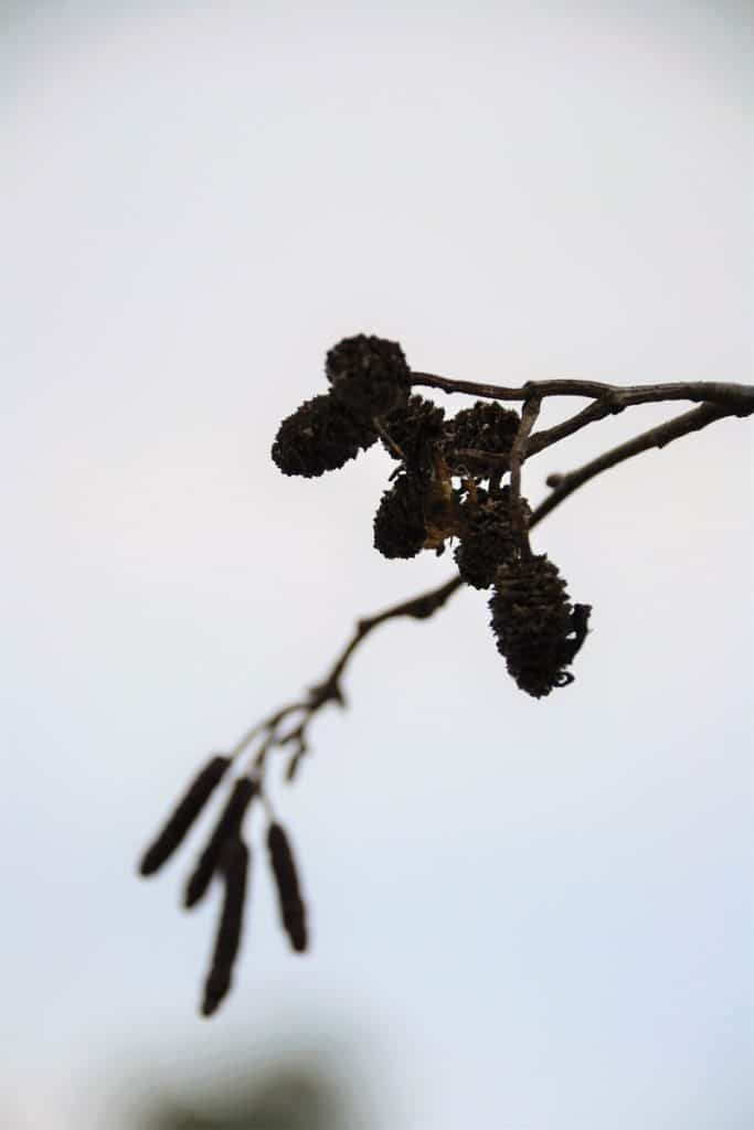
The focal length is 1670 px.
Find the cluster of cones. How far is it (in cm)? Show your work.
Position in the image: (442, 498)
Edges: (327, 355), (571, 680)
Span in pixels = sqrt((571 - 327)**2 + (680 - 355)**2) = 406 px
Physical span ~ 5.8 cm
Distance from the camera = focal length * physical span / span in pixels = 1670 * 5.8 / 406 = 23.9 cm
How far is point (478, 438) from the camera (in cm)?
25.3
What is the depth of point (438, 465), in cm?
24.6
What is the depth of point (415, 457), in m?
0.24
